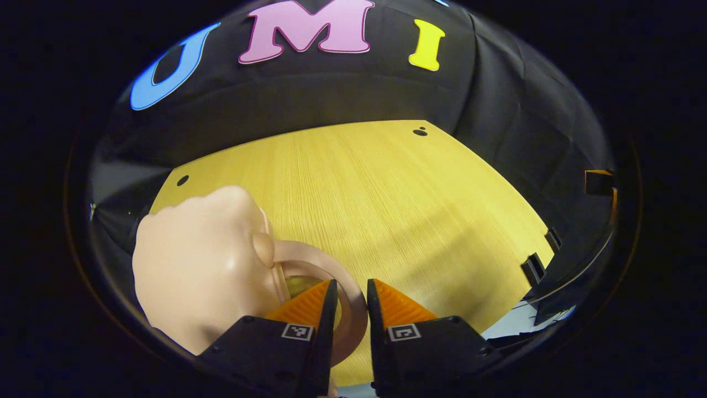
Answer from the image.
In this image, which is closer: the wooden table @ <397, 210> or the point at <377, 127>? the wooden table @ <397, 210>
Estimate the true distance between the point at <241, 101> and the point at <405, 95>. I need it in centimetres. 53.8 cm
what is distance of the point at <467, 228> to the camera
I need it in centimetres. 32.5 cm
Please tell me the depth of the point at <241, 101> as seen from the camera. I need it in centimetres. 34.2 cm
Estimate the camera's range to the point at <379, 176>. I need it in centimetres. 42.0 cm
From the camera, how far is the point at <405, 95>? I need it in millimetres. 515 mm
